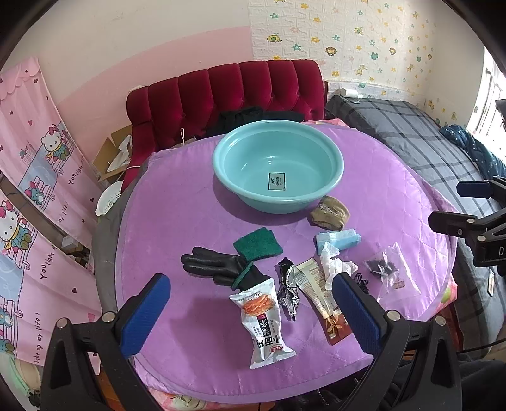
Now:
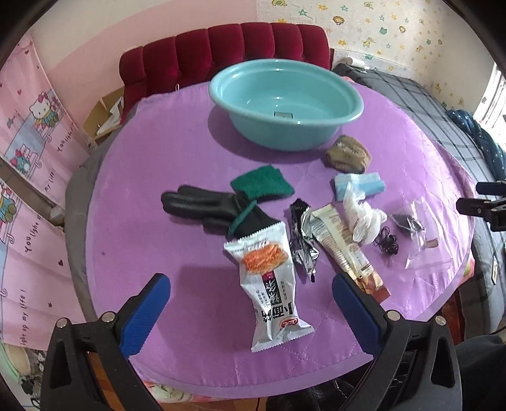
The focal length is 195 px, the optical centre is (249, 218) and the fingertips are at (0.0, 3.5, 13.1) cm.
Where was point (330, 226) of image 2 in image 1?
[310, 277]
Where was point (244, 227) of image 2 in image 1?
[243, 283]
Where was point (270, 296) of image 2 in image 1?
[262, 330]
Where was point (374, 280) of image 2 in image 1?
[343, 318]
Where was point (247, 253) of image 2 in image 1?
[245, 302]
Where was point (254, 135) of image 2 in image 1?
[251, 203]
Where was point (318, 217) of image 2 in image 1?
[301, 270]
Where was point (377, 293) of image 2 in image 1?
[345, 328]
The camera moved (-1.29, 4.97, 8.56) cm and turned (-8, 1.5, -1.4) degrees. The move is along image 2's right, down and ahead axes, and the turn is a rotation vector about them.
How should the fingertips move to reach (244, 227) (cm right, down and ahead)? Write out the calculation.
In image 1: (243, 283)
Lens distortion: too large to triangulate
Estimated depth ≈ 21.9 cm
Right of the camera = (x - centre x) * depth / focal length = (244 - 249) * 21.9 / 195 = -0.6 cm
Down from the camera = (y - centre y) * depth / focal length = (227 - 218) * 21.9 / 195 = 1.0 cm
From the fingertips = (right, down, depth) - fingertips = (-0.6, 1.0, 21.9) - (0.0, 3.5, 13.1) = (-0.6, -2.5, 8.8) cm
If I closed now, would that point be between the fingertips? no
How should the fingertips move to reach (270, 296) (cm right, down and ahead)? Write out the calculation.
In image 1: (262, 330)
Lens distortion: too large to triangulate
Estimated depth ≈ 20.0 cm
Right of the camera ≈ 2.3 cm
Down from the camera ≈ 8.5 cm
From the fingertips = (right, down, depth) - fingertips = (2.3, 8.5, 20.0) - (0.0, 3.5, 13.1) = (2.3, 5.0, 6.9) cm
If I closed now, would that point be between the fingertips? no
